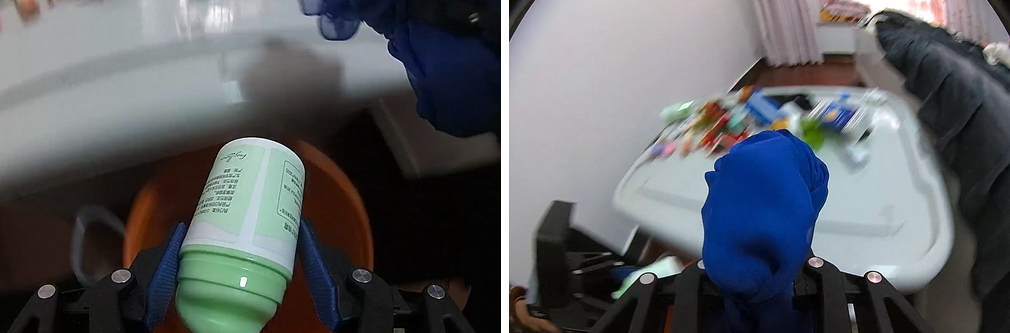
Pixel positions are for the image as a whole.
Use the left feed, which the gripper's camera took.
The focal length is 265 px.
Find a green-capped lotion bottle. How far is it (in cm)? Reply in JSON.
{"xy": [247, 227], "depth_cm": 9.5}
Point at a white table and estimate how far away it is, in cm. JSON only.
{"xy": [112, 77], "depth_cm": 16.9}
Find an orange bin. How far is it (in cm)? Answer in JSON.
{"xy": [352, 222], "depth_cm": 26.6}
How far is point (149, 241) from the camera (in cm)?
22.7
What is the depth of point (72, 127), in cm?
14.8
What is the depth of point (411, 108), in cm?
44.4
